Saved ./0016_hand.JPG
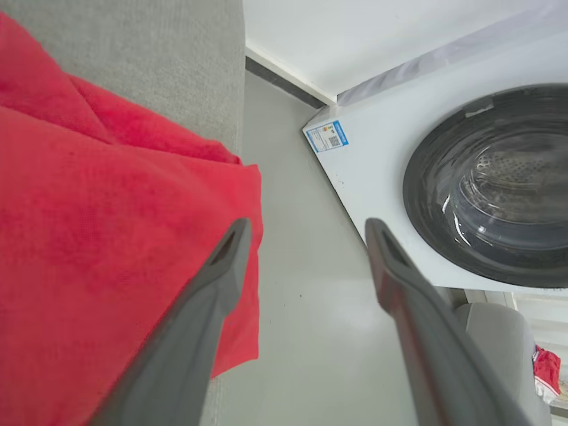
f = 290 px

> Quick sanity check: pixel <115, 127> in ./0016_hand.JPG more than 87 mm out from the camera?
Yes
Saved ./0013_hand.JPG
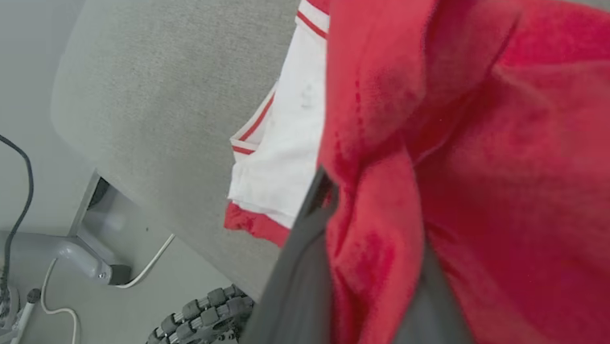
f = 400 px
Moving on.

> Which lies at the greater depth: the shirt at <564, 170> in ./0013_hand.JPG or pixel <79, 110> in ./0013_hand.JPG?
Pixel <79, 110> in ./0013_hand.JPG
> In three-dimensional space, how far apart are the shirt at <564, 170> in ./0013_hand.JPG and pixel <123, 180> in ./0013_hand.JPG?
385 mm
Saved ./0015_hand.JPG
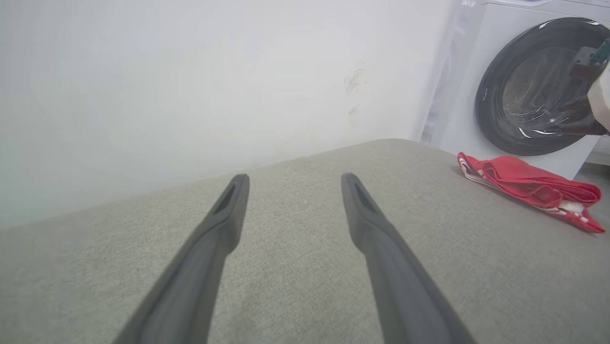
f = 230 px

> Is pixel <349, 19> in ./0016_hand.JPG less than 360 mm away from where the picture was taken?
No
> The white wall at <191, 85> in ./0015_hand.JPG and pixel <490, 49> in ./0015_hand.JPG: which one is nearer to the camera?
The white wall at <191, 85> in ./0015_hand.JPG
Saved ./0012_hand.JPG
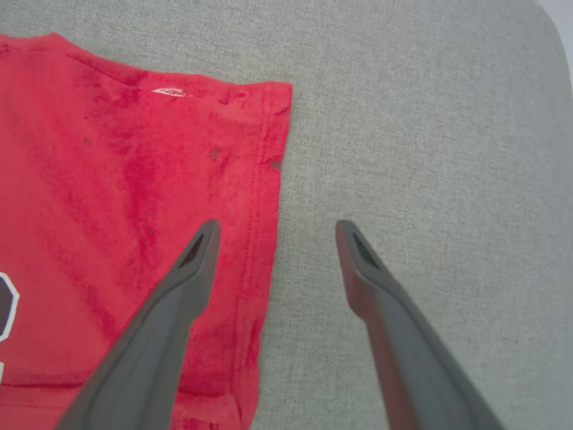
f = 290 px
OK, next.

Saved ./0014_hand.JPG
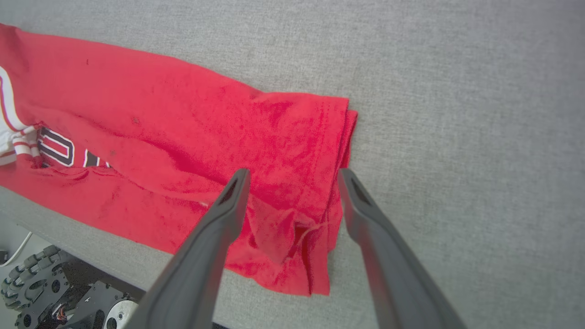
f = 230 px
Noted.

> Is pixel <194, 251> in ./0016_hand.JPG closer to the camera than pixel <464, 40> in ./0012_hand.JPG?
Yes
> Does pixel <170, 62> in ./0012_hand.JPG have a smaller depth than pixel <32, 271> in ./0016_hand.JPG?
No
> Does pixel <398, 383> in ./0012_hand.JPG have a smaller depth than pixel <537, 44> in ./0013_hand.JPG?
Yes
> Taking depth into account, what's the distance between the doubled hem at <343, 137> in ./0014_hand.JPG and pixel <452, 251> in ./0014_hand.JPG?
96 mm
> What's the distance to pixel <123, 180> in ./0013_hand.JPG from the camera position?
403 mm
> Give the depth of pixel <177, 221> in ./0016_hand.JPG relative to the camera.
147 mm
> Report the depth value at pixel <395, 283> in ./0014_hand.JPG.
61 mm
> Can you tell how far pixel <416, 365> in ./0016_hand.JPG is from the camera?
63 mm
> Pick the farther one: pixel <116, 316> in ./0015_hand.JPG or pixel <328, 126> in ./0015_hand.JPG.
Pixel <328, 126> in ./0015_hand.JPG
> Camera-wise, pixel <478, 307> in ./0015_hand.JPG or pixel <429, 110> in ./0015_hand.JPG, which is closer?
Pixel <478, 307> in ./0015_hand.JPG
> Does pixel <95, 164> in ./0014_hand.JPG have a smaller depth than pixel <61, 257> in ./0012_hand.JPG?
No
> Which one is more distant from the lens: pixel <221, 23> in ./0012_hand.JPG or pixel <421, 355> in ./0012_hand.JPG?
Pixel <221, 23> in ./0012_hand.JPG
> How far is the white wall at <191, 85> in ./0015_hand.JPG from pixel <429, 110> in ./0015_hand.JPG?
1050 mm
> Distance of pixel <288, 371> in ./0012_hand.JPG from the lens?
178 mm
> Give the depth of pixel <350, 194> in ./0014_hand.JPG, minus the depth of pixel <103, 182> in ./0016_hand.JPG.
-32 mm
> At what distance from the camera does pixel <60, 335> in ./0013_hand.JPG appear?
1165 mm
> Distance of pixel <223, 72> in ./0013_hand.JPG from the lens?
311 mm
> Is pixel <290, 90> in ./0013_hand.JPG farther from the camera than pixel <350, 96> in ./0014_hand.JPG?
Yes
